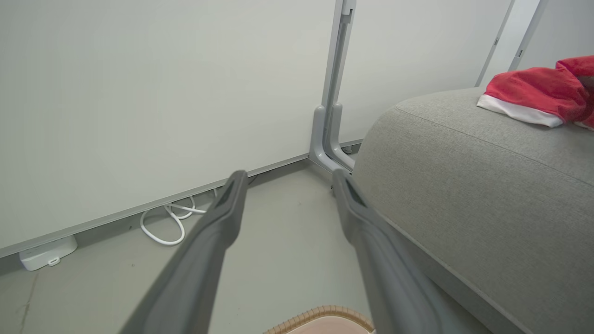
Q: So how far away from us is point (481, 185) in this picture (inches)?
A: 12.5 inches.
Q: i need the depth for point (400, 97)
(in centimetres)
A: 93.0 centimetres.
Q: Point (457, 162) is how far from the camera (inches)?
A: 13.5 inches.
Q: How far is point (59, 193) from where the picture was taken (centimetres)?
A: 40.3 centimetres.
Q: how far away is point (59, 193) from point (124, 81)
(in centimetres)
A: 24.6 centimetres.
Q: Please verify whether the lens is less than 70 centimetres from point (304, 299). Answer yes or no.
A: Yes.
